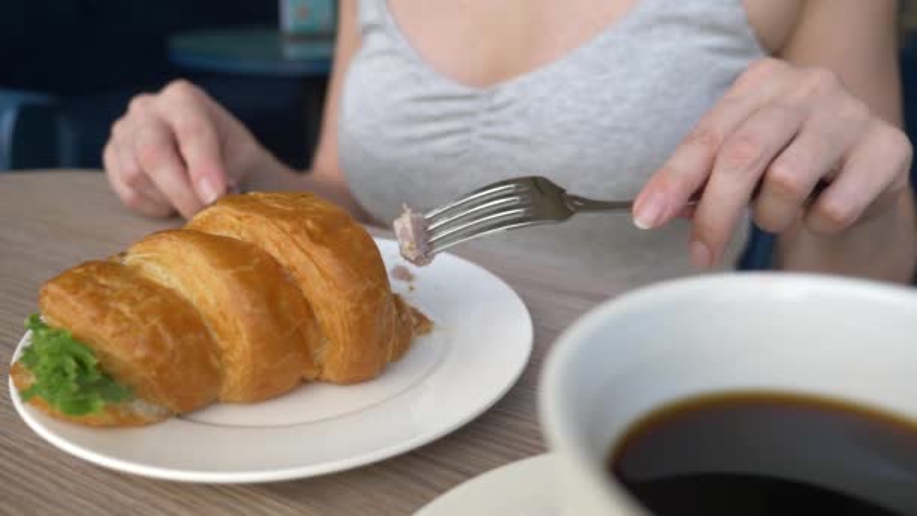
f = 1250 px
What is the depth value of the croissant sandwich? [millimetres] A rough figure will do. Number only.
477
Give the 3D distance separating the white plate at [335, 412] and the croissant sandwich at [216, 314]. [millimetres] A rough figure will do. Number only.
60
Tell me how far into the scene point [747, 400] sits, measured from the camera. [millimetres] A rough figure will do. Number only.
348
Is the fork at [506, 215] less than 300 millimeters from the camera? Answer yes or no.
No.
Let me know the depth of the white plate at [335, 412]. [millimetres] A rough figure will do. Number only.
465
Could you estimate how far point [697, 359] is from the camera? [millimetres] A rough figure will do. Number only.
343
